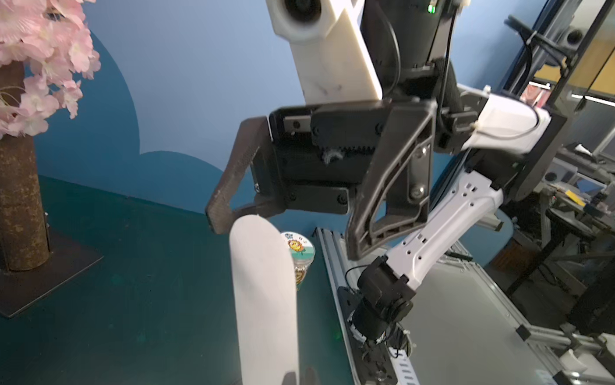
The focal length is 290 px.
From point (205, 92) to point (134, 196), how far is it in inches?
10.84

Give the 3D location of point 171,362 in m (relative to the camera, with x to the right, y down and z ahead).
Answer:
(-0.181, 0.212, 0.378)

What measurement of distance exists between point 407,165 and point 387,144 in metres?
0.025

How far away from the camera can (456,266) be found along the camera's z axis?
0.892 m

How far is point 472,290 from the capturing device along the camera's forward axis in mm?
811

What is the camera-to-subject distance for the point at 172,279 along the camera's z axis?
48.2 centimetres

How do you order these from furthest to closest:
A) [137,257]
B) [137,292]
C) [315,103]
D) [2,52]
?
[137,257] → [137,292] → [2,52] → [315,103]

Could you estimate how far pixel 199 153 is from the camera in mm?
638

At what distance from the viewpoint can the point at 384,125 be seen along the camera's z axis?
0.176m

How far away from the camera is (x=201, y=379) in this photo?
1.227 ft

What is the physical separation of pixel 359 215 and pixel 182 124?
554mm

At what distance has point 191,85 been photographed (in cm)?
57.9

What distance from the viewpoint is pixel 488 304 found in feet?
2.564

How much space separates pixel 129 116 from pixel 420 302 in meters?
0.732

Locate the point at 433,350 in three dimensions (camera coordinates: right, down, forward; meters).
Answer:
(0.248, 0.291, 0.574)

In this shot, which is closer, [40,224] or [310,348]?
[40,224]

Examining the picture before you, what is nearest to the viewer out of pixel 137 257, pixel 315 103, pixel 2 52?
pixel 315 103

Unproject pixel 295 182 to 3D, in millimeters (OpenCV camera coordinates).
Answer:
(-9, -6, 212)

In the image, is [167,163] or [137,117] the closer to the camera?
[137,117]

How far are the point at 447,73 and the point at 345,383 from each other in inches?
16.60

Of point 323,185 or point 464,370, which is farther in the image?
point 464,370

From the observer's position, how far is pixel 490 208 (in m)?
0.453

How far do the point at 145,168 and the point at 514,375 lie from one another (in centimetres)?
87.5
